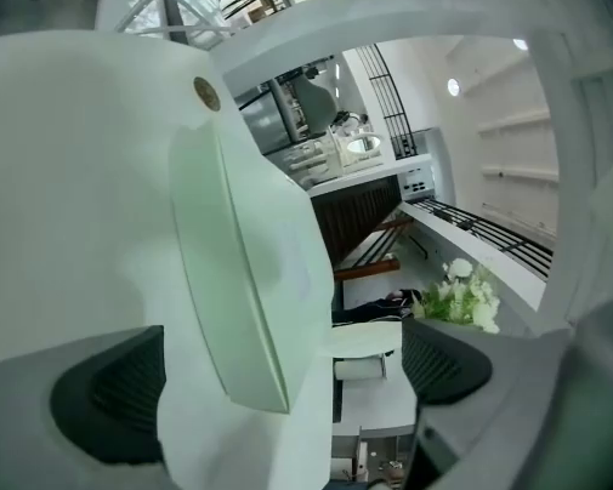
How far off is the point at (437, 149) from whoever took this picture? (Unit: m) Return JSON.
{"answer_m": 5.300}
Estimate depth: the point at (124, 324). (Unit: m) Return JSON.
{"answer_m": 0.070}
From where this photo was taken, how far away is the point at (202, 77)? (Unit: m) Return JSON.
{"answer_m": 0.180}
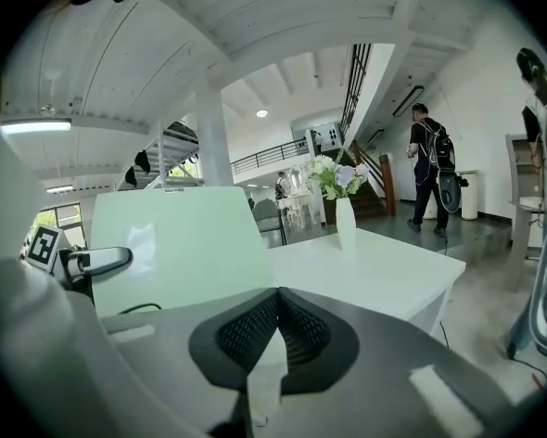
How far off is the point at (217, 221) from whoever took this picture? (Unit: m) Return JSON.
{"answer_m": 0.291}
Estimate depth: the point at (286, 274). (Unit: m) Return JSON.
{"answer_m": 0.451}
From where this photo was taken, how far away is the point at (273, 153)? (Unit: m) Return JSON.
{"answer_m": 6.495}
